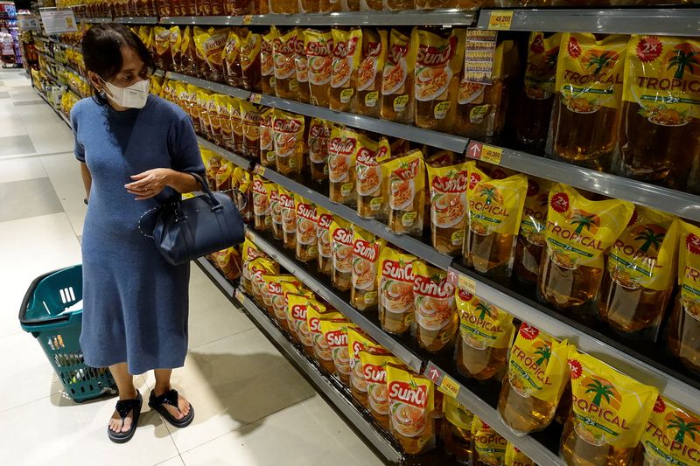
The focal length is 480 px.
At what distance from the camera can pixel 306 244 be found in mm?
2357

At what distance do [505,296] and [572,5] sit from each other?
0.74 m

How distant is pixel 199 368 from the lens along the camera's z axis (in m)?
2.51

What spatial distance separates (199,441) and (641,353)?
177cm

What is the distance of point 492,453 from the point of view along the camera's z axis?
5.23 ft

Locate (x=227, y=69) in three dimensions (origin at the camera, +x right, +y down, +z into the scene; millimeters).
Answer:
(-690, -918, 2686)

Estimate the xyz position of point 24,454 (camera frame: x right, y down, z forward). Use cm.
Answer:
(-136, 92, 199)

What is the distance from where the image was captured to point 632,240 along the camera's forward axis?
1112 millimetres

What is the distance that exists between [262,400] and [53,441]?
0.89m

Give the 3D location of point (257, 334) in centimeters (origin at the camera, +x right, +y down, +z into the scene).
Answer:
(-54, 59, 280)

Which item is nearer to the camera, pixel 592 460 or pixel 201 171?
pixel 592 460

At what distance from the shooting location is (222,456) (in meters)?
2.01

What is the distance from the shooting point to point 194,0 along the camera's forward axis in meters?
2.83

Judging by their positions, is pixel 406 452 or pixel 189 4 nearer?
pixel 406 452

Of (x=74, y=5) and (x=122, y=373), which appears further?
(x=74, y=5)

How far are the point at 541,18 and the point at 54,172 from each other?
230 inches

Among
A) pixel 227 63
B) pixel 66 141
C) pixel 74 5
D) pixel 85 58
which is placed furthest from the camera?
pixel 66 141

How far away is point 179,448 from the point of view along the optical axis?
2.04 meters

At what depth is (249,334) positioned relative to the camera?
2.80 metres

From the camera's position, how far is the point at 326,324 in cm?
216

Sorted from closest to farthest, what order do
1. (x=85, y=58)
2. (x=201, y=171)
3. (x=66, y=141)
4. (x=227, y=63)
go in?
(x=85, y=58) → (x=201, y=171) → (x=227, y=63) → (x=66, y=141)

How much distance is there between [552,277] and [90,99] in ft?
5.34

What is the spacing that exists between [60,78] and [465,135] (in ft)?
26.6
